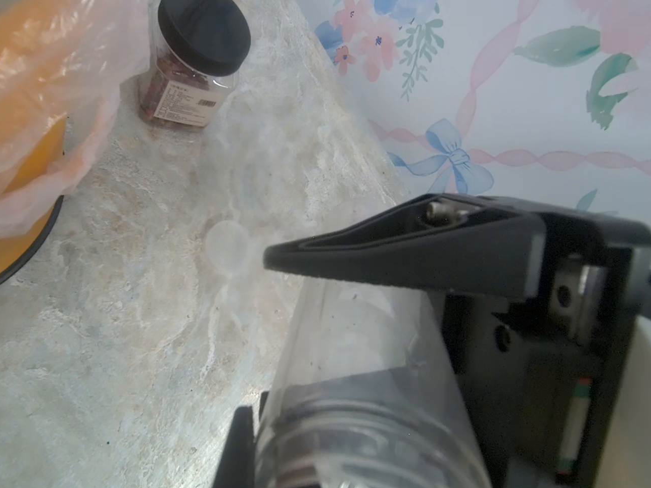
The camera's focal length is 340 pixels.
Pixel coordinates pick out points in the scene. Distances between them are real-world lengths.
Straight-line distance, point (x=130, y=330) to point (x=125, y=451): 9.0 cm.
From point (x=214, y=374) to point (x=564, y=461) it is 29.6 cm.
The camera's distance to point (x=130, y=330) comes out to 28.1 cm.
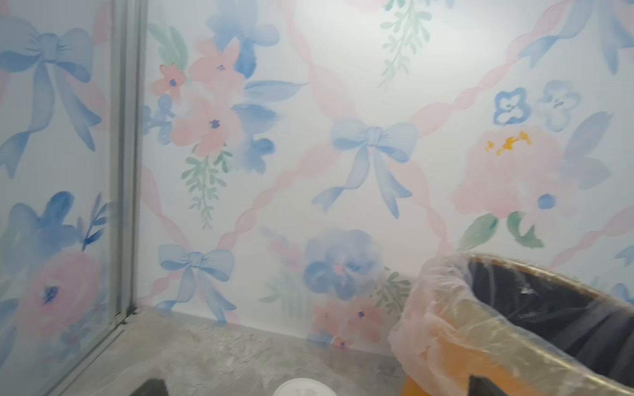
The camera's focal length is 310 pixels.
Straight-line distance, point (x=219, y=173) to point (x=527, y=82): 54.1 cm.
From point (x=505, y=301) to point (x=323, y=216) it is 30.4 cm.
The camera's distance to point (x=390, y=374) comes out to 53.1 cm.
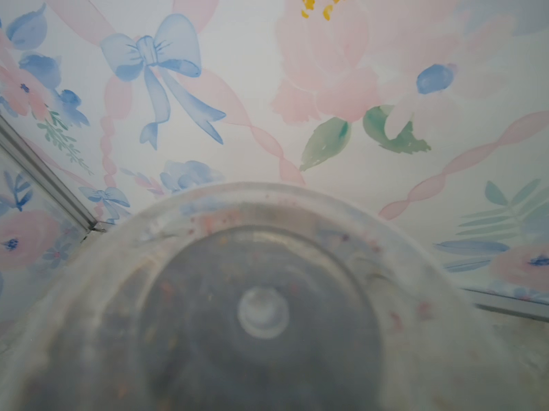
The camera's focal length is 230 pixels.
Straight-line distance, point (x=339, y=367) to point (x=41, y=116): 55.4 cm.
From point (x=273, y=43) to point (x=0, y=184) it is 62.1 cm.
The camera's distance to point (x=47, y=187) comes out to 49.5 cm.
